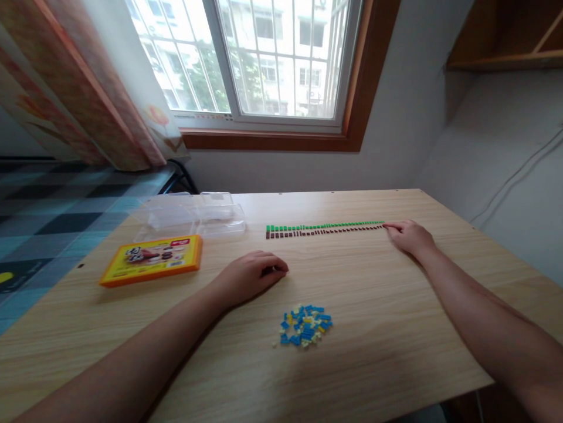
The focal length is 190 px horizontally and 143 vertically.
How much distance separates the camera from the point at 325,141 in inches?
41.39

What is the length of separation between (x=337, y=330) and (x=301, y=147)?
1.111 meters

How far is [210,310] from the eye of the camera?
0.284 m

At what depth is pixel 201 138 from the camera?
3.364 feet

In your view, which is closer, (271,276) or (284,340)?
(284,340)

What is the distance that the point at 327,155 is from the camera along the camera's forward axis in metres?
1.140

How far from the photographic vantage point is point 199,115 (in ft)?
3.491

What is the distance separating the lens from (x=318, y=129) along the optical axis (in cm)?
104.5

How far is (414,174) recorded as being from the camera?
3.522 feet

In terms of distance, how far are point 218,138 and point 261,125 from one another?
9.05 inches

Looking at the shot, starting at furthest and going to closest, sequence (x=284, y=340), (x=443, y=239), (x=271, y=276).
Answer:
(x=443, y=239) > (x=271, y=276) > (x=284, y=340)

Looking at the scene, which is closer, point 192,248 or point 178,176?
point 192,248

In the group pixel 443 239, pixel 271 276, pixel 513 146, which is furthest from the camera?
pixel 513 146

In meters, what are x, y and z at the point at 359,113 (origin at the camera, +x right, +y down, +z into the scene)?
(0.398, -0.667, 0.895)

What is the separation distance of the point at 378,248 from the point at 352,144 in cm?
94.4

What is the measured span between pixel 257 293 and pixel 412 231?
0.345m

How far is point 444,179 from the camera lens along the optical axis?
3.066 ft

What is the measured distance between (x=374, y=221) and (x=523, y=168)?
0.830m

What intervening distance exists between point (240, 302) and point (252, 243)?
167 millimetres

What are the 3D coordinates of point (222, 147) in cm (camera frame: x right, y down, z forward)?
(-28.8, -44.4, 108.2)

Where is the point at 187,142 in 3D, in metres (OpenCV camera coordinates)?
(-0.429, -0.437, 1.041)

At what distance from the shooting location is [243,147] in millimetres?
1094

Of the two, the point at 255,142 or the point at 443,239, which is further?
the point at 255,142
